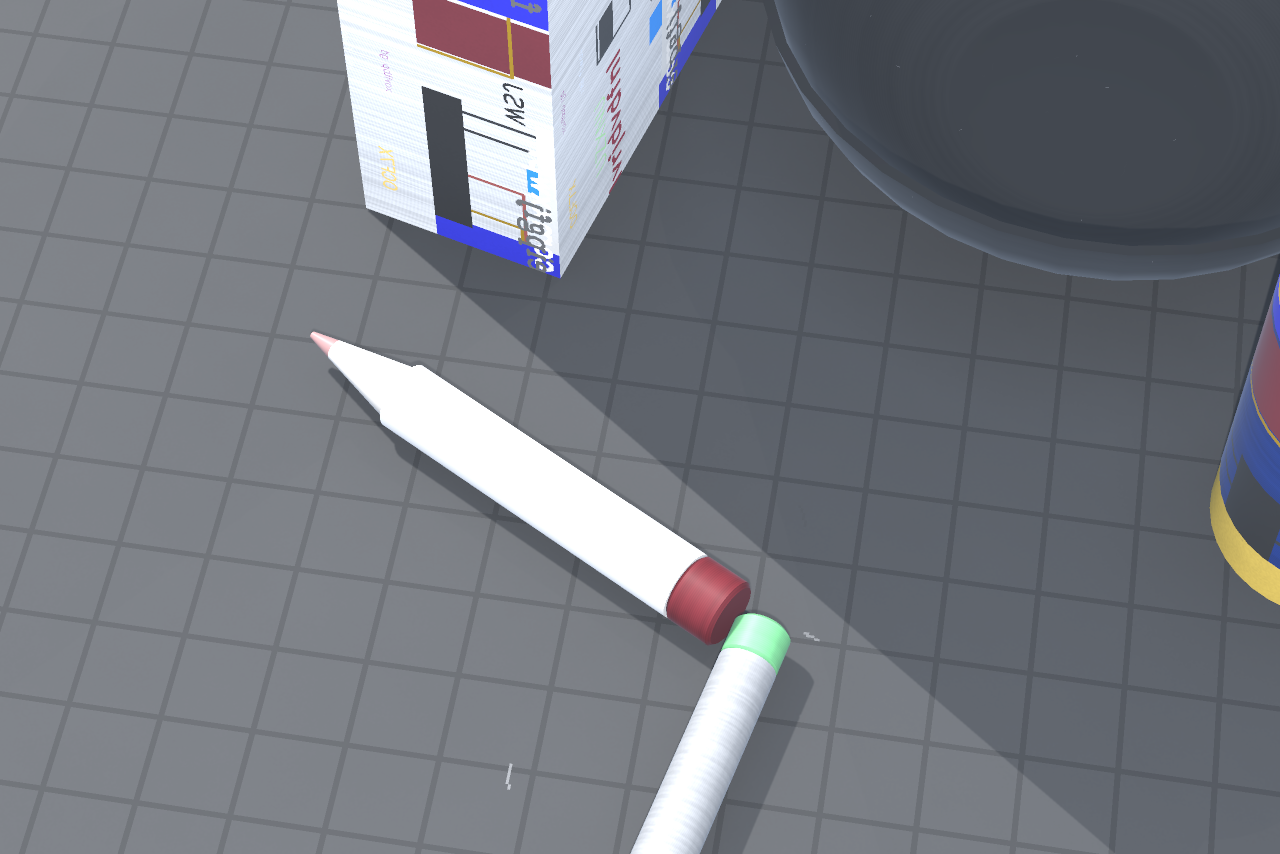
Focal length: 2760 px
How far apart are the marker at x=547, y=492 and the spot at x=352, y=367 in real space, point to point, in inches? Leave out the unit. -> 2.6
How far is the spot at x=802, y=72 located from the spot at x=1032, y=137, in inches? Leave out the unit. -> 3.6
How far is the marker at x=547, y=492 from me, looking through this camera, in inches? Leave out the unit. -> 27.2
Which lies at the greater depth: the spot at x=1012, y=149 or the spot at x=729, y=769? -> spot at x=1012, y=149
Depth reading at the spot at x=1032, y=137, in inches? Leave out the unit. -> 30.3
